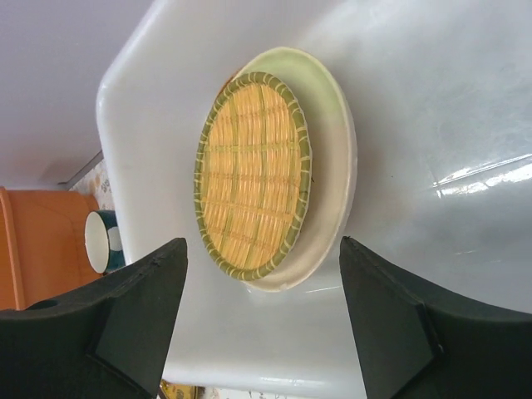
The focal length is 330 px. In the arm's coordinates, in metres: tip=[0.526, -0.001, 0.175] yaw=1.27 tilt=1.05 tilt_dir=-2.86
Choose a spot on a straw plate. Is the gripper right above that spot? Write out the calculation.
Straw plate: pixel (253, 158)
Going straight down, the gripper lands at: (399, 218)
Gap right in the picture ≈ -0.100 m
Gap up in the picture ≈ 0.050 m
Picture right, in the arm's axes = (cos(yaw), sin(yaw)) = (cos(1.27), sin(1.27)) = (0.296, 0.955)
Picture up, in the arm's axes = (-sin(yaw), cos(yaw)) = (-0.955, 0.296)
Move = gap right × picture right + gap up × picture up = -0.100 × (0.296, 0.955) + 0.050 × (-0.955, 0.296) = (-0.077, -0.081) m
New position = tip + move = (0.526, -0.001) + (-0.077, -0.081) = (0.449, -0.082) m
Distance to move = √((-0.077)² + (-0.081)²) = 0.112 m
Lined up (within 0.02 m)? 0.112 ≥ 0.02, so no
